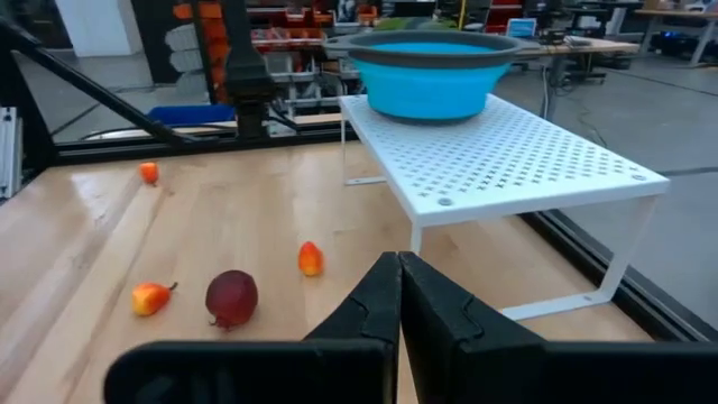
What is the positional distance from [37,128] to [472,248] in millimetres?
736

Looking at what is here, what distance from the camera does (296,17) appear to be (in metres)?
2.123

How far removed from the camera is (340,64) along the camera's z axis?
7.394 ft

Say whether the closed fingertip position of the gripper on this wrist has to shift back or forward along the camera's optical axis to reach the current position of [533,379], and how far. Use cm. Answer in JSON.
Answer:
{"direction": "back", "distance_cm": 7.3}

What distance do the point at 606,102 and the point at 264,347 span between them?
16.135 ft

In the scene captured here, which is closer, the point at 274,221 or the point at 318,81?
the point at 274,221

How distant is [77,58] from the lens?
14.660ft

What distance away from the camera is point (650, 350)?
34 millimetres

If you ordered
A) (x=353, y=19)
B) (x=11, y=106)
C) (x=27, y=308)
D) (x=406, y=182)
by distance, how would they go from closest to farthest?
(x=406, y=182)
(x=27, y=308)
(x=11, y=106)
(x=353, y=19)

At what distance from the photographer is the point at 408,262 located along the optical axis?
9.6cm

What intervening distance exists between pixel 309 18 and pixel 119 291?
212.6cm

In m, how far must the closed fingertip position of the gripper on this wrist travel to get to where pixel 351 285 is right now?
0.287

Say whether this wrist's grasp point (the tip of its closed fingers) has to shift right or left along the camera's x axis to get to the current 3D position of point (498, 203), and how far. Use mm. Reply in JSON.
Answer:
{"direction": "right", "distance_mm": 91}

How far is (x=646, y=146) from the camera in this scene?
9.613 feet

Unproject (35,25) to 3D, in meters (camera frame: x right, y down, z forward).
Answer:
(-3.806, -2.099, 4.220)

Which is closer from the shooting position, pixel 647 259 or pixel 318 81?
pixel 647 259

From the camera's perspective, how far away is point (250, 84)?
0.648m

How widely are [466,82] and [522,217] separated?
227 mm

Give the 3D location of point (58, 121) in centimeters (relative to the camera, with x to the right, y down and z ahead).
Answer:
(-255.9, -70.3, 304.8)

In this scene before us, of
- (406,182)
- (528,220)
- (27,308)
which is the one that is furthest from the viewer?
(528,220)

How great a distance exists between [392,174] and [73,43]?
18.684ft

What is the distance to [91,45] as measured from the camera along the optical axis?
14.421 feet

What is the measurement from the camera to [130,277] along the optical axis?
0.397 m

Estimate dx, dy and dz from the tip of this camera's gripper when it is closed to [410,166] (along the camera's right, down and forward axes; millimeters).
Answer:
(33, -52, 211)

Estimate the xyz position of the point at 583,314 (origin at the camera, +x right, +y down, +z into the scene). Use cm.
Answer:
(21.7, 10.7, 34.9)

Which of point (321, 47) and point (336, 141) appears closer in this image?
point (336, 141)

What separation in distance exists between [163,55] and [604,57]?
13.330 ft
